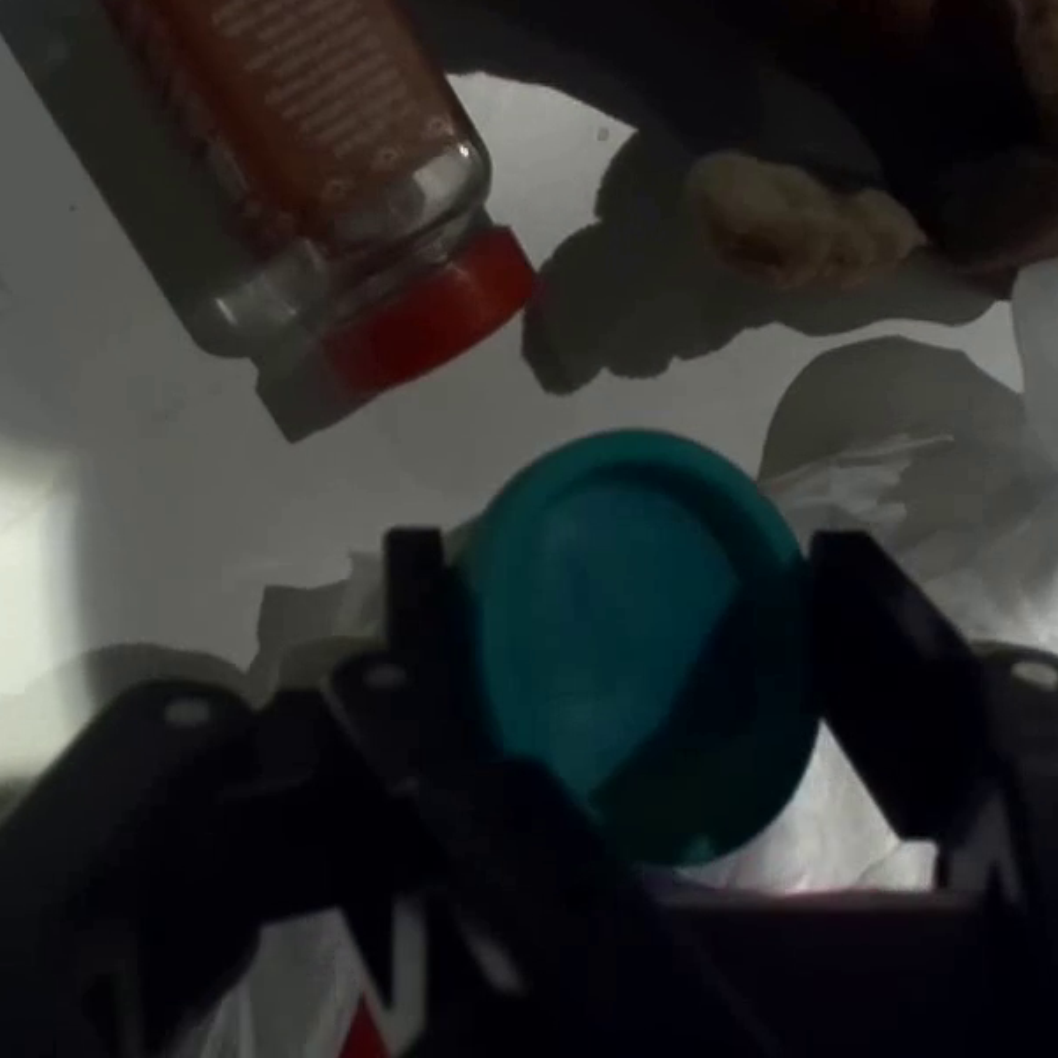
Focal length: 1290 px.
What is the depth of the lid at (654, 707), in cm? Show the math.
Real size ≈ 5.3 cm
Endpoints: (607, 431), (682, 865)
Apparent size = √((682 - 607)² + (865 - 431)²) = 440 px
Distance = focal length × real size / apparent size = 1290 × 5.3 / 440 = 15.5 cm
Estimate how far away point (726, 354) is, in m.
0.312
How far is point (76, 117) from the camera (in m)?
0.270
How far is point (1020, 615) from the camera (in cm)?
31.5
